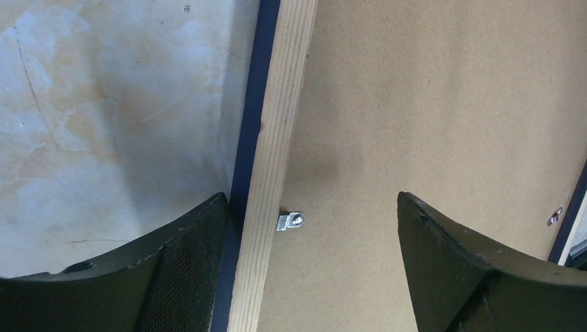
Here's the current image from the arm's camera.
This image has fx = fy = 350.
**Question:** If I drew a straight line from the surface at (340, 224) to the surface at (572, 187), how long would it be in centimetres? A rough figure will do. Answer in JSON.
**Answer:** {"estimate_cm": 26}

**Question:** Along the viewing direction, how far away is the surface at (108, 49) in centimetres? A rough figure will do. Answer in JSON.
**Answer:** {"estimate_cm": 12}

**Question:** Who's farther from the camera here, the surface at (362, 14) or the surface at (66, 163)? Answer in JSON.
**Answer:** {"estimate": "surface at (362, 14)"}

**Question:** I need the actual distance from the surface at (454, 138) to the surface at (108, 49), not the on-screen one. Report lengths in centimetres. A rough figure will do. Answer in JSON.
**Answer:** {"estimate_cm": 18}

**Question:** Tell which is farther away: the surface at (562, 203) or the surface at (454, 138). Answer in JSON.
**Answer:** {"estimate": "surface at (562, 203)"}

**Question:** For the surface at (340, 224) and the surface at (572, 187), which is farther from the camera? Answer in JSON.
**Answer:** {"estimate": "surface at (572, 187)"}

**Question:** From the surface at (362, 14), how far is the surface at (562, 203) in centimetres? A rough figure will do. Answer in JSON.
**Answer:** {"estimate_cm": 29}

